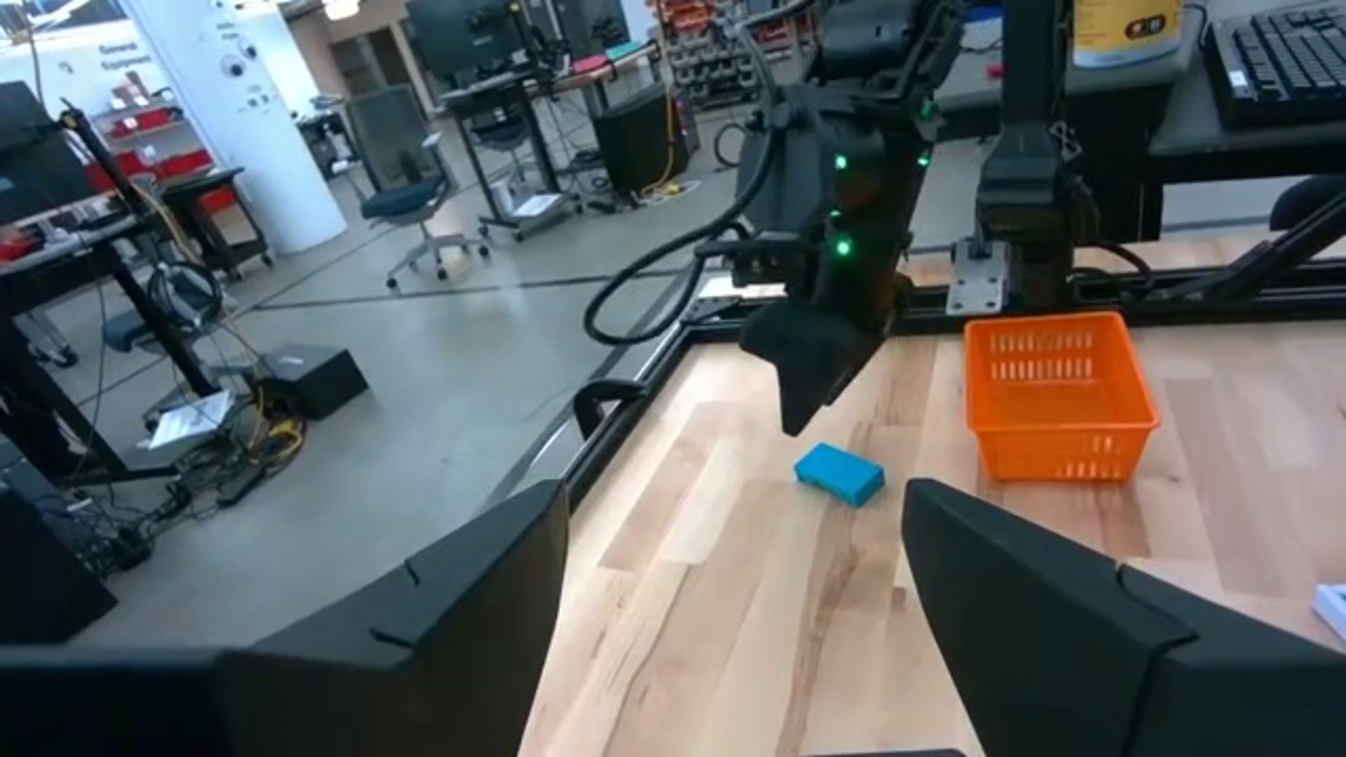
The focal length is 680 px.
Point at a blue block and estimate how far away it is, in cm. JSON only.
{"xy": [844, 474], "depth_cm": 51.9}
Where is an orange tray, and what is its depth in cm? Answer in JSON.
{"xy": [1082, 444], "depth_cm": 44.5}
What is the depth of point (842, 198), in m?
0.35
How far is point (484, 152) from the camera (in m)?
5.45
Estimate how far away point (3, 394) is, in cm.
271.5
